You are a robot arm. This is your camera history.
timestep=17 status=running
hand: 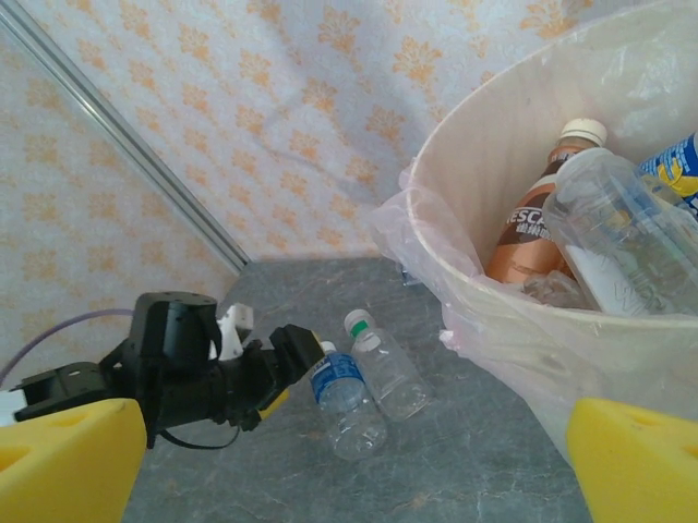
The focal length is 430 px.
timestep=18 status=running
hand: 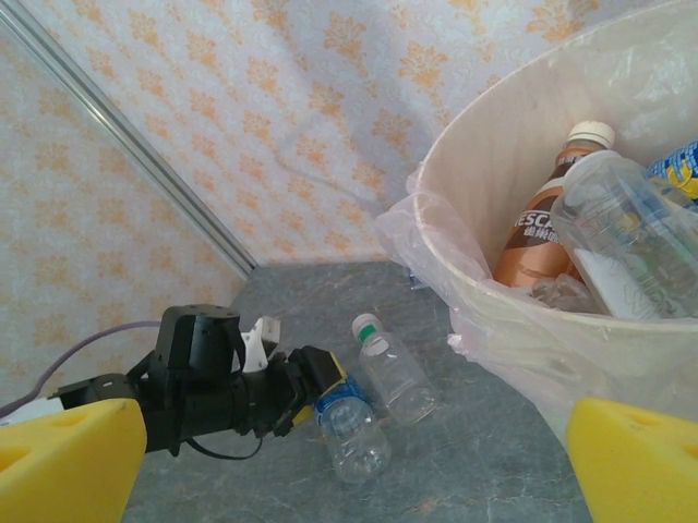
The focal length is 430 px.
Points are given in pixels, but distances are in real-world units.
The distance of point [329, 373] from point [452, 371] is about 15.1 cm.
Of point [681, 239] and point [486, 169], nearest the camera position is point [681, 239].
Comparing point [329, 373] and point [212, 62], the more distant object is point [212, 62].
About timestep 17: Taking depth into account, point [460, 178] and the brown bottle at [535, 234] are 6.9 cm apart.
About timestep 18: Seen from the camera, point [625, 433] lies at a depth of 7.5 cm.
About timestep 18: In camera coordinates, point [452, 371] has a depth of 51.8 cm.
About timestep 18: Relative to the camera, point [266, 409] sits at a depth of 44.9 cm.
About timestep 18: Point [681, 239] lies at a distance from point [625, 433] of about 19.3 cm.
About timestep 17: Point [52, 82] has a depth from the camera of 70.0 cm.
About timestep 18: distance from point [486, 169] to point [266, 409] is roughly 32.3 cm
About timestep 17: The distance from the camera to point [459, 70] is 45.8 cm.
